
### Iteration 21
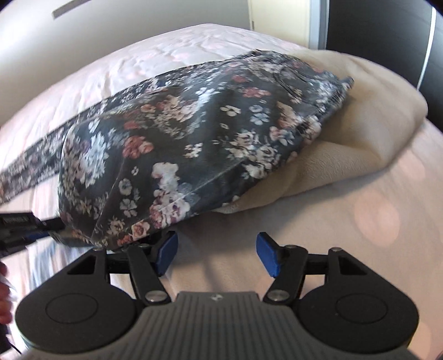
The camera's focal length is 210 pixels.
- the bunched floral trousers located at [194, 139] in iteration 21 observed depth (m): 0.167

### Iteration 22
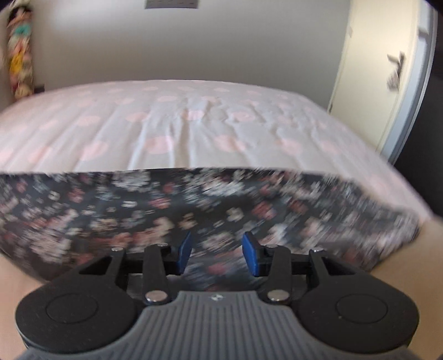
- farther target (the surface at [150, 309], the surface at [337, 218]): surface at [337, 218]

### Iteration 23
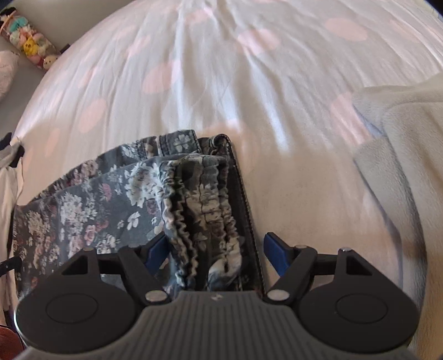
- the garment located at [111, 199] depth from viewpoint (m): 0.185
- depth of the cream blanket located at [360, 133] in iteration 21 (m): 0.211
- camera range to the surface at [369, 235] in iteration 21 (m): 0.186
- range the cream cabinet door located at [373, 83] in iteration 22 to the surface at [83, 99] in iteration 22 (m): 1.993
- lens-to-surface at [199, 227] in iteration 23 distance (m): 0.127
